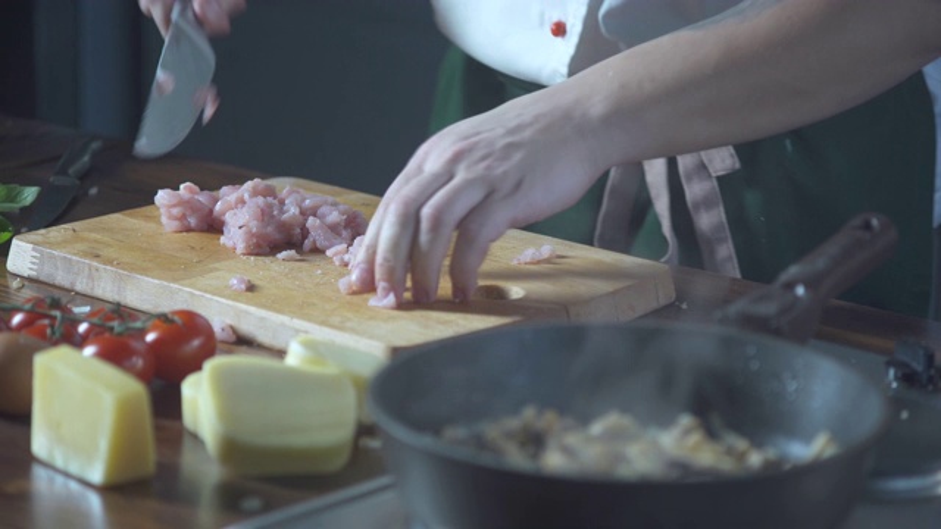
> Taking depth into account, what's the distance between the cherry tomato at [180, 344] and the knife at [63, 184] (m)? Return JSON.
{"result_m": 0.42}
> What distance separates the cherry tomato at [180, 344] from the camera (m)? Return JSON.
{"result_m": 1.18}
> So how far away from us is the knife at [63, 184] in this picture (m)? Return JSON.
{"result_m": 1.57}
